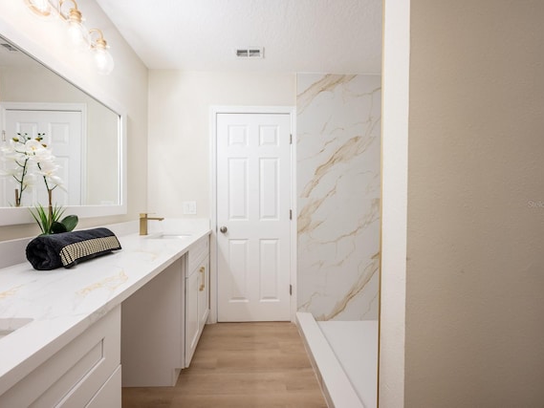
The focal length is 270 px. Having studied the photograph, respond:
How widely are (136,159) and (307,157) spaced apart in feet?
5.19

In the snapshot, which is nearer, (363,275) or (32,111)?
(32,111)

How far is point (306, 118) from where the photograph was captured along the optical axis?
262cm

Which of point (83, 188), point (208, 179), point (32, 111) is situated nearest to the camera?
point (32, 111)

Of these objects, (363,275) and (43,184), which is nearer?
(43,184)

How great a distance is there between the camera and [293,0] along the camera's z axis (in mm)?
1696

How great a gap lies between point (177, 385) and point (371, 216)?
2.14 m

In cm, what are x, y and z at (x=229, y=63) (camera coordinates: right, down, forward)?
(-39, -129, 243)

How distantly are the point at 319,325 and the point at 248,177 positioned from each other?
1568 mm

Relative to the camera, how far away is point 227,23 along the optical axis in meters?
1.88

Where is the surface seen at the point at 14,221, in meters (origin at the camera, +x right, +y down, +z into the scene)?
(-1.08, 0.07, 1.06)

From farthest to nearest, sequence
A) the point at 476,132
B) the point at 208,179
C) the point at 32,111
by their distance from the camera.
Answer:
1. the point at 208,179
2. the point at 32,111
3. the point at 476,132

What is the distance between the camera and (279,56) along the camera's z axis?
7.64 ft

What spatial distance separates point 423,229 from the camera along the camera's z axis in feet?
2.77

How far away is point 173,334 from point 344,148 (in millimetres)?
2150

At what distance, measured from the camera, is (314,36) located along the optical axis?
2.07 m

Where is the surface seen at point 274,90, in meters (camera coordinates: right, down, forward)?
(0.02, -1.12, 2.63)

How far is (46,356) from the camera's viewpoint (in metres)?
0.46

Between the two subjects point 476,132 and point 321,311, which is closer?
point 476,132

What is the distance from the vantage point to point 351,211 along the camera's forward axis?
266cm

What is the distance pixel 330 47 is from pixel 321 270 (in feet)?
6.51

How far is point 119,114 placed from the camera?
1.97 m

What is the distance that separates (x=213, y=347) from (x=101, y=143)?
5.64 feet
